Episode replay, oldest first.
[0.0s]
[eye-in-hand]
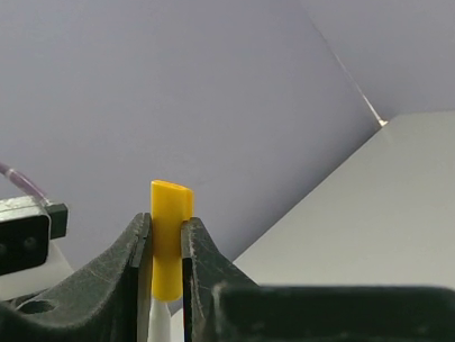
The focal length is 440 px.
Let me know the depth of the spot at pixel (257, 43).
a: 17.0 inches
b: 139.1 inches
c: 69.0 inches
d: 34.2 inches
d: 34.2 inches
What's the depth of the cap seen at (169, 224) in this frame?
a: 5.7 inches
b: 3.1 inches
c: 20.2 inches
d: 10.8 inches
a: 5.7 inches
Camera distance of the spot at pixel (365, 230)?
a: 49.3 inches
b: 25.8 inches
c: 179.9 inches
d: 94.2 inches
b: 25.8 inches
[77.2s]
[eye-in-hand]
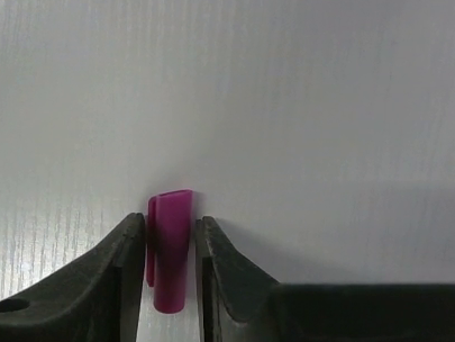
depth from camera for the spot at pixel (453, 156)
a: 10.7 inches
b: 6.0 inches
b: 6.0 inches
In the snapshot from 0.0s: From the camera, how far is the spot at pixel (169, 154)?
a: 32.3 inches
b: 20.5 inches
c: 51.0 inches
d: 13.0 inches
a: 32.3 inches
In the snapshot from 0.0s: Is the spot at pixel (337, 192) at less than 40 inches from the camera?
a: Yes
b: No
a: Yes
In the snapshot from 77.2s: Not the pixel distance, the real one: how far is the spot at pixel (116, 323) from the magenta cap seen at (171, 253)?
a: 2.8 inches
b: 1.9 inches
b: 1.9 inches
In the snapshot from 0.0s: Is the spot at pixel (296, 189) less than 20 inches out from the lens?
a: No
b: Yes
a: No
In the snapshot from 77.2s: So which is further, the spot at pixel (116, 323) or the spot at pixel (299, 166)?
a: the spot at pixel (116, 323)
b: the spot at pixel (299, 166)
b: the spot at pixel (299, 166)
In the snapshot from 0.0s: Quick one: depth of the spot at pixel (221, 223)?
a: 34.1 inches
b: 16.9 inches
a: 34.1 inches
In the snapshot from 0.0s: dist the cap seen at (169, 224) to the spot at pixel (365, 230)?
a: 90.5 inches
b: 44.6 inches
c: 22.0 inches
c: 22.0 inches
